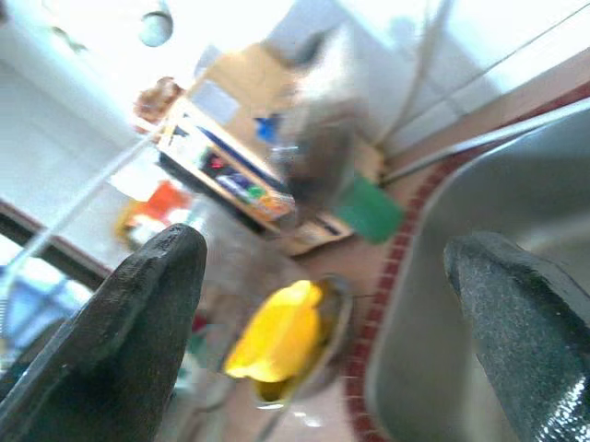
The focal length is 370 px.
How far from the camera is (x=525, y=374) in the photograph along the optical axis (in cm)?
7.0

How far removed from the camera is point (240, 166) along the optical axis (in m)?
0.461

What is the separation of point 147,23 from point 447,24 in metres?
0.457

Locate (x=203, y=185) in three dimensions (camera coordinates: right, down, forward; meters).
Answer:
(-0.134, -0.046, 0.545)

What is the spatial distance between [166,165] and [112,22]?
0.307 meters

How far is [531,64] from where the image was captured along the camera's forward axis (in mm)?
383

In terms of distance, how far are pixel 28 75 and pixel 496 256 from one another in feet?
3.842

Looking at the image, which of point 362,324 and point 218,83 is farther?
point 218,83

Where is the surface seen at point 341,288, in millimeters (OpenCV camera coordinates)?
(49, 75, 387)

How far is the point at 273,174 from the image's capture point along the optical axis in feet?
1.459

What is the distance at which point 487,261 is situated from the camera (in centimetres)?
8.0

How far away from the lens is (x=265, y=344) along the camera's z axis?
421 mm

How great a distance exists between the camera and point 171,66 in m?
0.662

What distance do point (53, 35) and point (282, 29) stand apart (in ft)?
1.876

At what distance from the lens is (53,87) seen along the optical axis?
0.915 m

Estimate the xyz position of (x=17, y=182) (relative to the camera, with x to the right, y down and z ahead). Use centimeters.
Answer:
(-71.9, -8.9, 95.6)

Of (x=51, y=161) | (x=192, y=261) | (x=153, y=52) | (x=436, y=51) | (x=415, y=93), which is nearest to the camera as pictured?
(x=192, y=261)

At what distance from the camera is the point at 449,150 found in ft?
1.404

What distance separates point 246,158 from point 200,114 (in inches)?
2.84

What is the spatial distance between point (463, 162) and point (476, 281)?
36.9 cm

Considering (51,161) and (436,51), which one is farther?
(51,161)

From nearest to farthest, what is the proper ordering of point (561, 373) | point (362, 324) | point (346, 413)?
point (561, 373)
point (346, 413)
point (362, 324)

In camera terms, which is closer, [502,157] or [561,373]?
[561,373]
